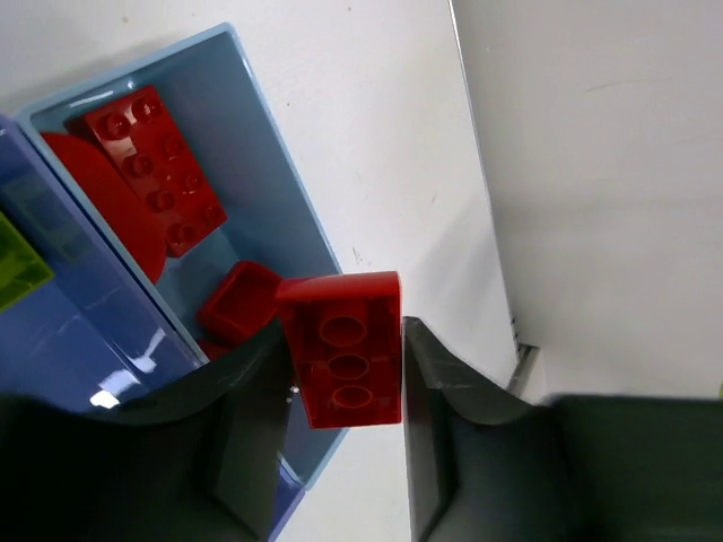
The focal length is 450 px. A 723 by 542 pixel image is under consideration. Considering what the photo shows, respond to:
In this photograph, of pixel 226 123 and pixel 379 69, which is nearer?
pixel 226 123

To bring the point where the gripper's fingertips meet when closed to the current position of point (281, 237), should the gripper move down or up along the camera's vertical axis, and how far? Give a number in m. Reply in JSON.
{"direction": "up", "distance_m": 0.034}

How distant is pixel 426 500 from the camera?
87mm

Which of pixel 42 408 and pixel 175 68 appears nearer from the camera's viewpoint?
pixel 42 408

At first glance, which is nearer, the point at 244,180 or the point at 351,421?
the point at 351,421

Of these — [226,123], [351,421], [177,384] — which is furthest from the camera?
[226,123]

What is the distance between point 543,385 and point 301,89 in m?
0.633

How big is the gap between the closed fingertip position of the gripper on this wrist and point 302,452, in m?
0.083

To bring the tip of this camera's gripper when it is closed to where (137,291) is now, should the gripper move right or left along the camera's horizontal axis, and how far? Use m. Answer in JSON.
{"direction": "left", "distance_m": 0.060}

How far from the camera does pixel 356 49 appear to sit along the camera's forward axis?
1.006 feet

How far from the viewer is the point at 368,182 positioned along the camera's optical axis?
1.076 ft

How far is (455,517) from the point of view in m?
0.072

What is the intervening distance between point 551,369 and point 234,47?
27.41 inches

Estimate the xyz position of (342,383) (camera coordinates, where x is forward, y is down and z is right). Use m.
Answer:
(0.135, 0.033, -0.006)

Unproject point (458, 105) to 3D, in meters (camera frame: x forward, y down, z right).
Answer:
(0.434, -0.166, 0.095)

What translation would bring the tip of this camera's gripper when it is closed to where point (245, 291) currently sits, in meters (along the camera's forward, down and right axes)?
(0.056, -0.009, -0.048)

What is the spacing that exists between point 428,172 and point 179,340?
11.94 inches

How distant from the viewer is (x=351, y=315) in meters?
0.118

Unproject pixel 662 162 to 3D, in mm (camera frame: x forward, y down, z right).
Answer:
(448, -116, 307)

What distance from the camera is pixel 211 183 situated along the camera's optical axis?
20.5 cm

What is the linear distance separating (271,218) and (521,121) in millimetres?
399

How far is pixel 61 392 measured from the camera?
17.4cm

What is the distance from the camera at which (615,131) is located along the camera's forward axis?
1.490ft

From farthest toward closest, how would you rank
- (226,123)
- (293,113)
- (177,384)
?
(293,113), (226,123), (177,384)

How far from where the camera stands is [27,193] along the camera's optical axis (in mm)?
119

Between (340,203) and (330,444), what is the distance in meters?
0.163

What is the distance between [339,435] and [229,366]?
12.0cm
